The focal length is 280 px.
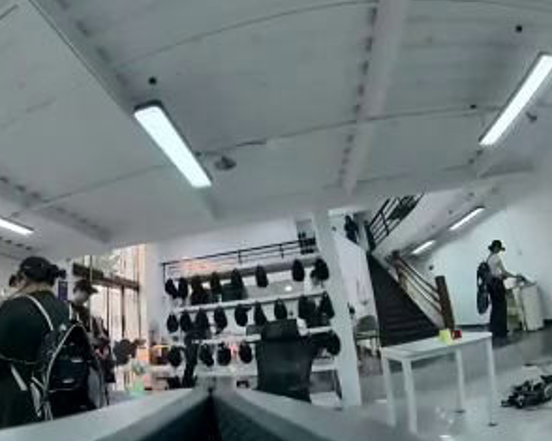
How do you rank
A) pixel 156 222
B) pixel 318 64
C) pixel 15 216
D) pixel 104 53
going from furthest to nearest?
1. pixel 156 222
2. pixel 15 216
3. pixel 318 64
4. pixel 104 53

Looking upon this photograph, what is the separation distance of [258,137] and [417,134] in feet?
6.235

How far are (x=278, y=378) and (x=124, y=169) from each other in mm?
2639

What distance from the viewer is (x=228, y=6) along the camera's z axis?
1574 millimetres

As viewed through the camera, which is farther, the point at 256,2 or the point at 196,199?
the point at 196,199

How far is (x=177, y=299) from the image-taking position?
3.433 m

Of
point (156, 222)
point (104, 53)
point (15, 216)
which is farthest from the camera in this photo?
point (156, 222)

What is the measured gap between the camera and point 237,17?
1667 millimetres

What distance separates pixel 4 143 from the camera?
1.902m

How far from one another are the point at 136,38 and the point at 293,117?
156.9cm

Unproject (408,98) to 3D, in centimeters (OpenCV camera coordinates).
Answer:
(132.5, -119.2, 271.0)

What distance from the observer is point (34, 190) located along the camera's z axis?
2.697m

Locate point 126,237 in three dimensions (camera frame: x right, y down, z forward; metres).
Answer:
(-2.491, 0.259, 4.329)

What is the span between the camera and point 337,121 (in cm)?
289.5

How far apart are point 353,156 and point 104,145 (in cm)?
274.9

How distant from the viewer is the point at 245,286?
347.0 centimetres

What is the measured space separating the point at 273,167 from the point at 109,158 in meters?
1.916

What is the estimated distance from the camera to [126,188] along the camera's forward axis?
321.2 cm

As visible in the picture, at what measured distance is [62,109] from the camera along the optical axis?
1865 mm

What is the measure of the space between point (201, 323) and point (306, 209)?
7.328ft

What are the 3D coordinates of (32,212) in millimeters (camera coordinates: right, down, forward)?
(-3237, -173, 2960)

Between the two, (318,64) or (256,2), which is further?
(318,64)

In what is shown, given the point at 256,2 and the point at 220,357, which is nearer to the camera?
the point at 256,2
